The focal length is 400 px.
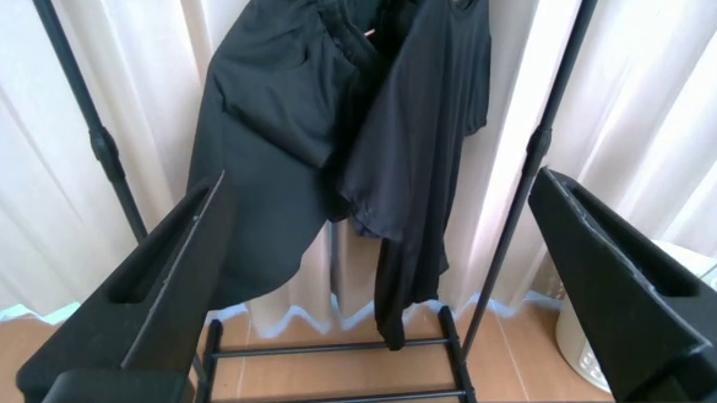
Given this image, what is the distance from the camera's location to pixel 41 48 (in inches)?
27.62

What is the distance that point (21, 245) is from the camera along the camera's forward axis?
1.03 m

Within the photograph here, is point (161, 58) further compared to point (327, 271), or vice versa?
point (327, 271)

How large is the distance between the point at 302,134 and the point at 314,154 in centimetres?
3.8

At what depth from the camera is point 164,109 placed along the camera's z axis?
81.4cm

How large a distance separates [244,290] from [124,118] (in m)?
0.47

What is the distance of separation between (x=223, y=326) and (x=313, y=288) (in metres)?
0.36

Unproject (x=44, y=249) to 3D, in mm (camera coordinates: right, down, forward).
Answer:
(-832, 127, 1046)

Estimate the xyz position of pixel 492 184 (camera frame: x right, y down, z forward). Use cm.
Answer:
(32.4, -4.2, 97.1)

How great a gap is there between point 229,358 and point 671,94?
133.8 cm

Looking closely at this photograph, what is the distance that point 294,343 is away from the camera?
4.237ft

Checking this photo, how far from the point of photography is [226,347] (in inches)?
49.99

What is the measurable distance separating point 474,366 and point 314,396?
1.673ft

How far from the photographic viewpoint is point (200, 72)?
774 mm

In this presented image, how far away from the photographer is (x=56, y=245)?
1.04 metres

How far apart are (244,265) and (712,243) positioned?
1221mm

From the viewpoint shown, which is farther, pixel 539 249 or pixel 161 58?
pixel 539 249

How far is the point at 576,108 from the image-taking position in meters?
0.87

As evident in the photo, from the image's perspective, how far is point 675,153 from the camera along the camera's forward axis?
0.92 m

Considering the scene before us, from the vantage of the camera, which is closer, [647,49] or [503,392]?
[647,49]

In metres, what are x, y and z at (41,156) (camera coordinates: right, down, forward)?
(-0.691, -0.099, 0.858)
